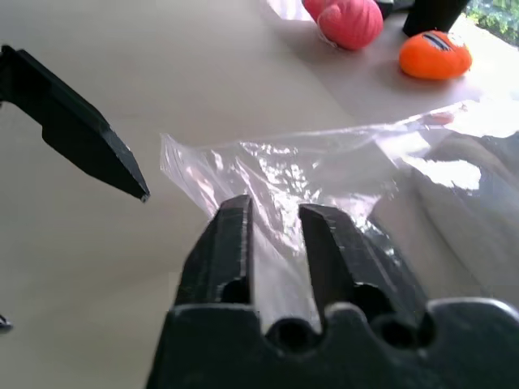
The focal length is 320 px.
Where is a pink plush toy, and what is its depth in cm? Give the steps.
Location: (350, 23)
Edges: (318, 25), (382, 25)
Size in pixels = 382 - 318 = 64 px
True size ≈ 7.6 cm
Depth = focal length × true size / size in pixels = 320 × 7.6 / 64 = 38.0 cm
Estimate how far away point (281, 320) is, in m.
0.061
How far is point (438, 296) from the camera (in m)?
0.182
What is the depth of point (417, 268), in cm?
19.3
